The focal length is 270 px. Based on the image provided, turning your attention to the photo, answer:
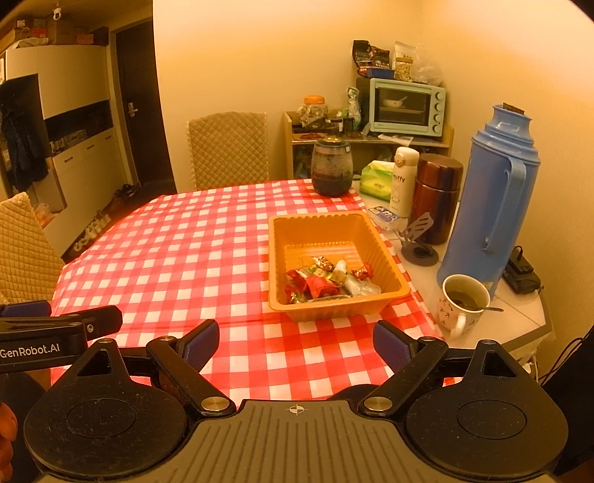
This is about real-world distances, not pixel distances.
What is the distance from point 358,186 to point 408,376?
2.916 ft

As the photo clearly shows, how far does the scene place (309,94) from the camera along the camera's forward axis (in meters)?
1.429

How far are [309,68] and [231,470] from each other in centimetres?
173.0

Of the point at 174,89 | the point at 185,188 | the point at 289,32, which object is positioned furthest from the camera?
the point at 185,188

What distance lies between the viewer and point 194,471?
3.5 centimetres

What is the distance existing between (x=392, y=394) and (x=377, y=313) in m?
0.413

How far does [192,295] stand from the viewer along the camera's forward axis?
504mm

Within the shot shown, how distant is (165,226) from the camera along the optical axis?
2.383ft

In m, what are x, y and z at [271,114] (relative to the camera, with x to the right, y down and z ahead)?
(-0.147, -0.838, 1.484)

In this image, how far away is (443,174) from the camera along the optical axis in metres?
0.520

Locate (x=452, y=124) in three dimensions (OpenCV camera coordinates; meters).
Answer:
(0.862, -0.727, 1.226)

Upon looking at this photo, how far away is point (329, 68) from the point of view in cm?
135.0

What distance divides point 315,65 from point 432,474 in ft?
5.713

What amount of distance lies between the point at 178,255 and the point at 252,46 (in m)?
1.351

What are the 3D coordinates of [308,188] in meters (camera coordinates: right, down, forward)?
(0.041, -0.219, 0.874)

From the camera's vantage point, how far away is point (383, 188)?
0.792 meters

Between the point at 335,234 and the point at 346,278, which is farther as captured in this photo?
the point at 335,234

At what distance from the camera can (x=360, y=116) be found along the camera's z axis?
137.0 centimetres

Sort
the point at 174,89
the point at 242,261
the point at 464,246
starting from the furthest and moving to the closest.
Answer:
the point at 174,89, the point at 242,261, the point at 464,246

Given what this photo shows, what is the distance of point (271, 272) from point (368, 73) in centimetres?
129.7

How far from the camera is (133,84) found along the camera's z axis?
7.912 feet

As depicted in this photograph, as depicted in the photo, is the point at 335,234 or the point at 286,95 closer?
the point at 335,234

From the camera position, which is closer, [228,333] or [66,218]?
[228,333]
